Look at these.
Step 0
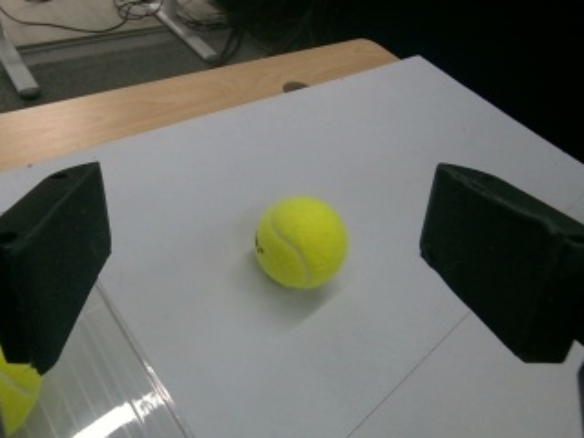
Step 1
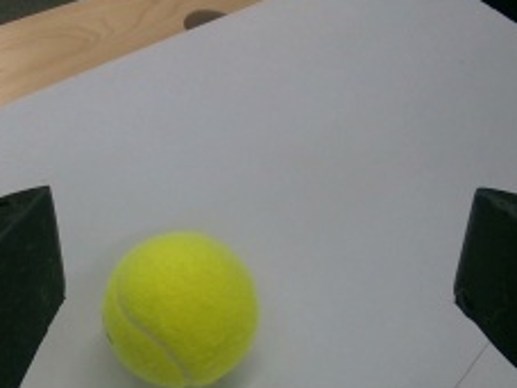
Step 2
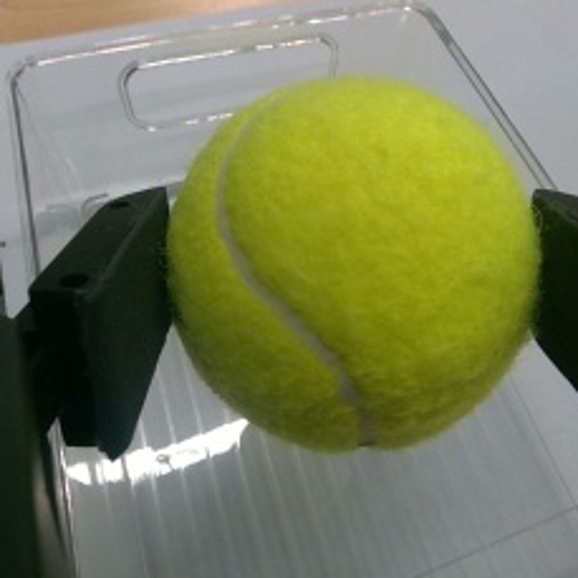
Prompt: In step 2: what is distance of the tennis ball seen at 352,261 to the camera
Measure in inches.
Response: Estimated at 3.3 inches.

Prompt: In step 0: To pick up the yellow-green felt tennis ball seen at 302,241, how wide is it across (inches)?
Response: Around 2.5 inches, I'd say.

